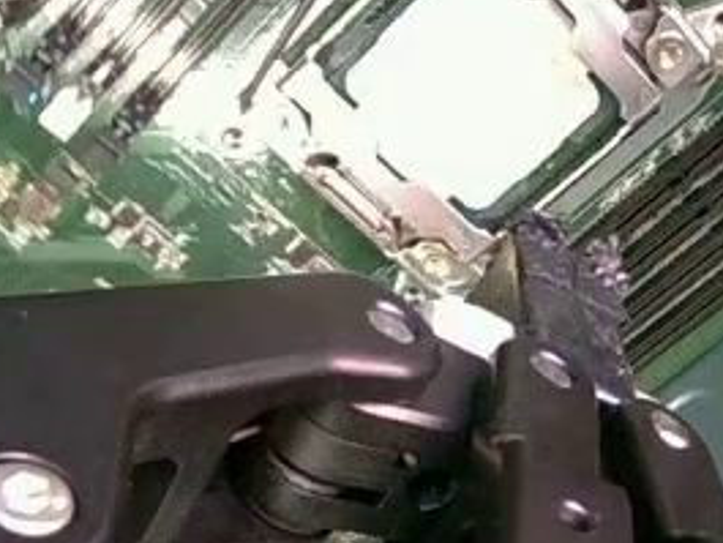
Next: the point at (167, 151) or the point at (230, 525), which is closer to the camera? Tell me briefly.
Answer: the point at (230, 525)
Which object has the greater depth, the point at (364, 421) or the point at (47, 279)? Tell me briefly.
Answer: The point at (47, 279) is the farther one.
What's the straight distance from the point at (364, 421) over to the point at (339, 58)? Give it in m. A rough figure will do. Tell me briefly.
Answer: Roughly 0.14 m.
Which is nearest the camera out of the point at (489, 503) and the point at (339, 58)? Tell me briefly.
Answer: The point at (489, 503) is closer to the camera.
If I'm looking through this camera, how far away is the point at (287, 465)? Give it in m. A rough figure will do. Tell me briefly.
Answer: About 0.11 m.
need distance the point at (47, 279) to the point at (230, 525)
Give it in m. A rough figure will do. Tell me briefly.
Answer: Looks like 0.18 m.
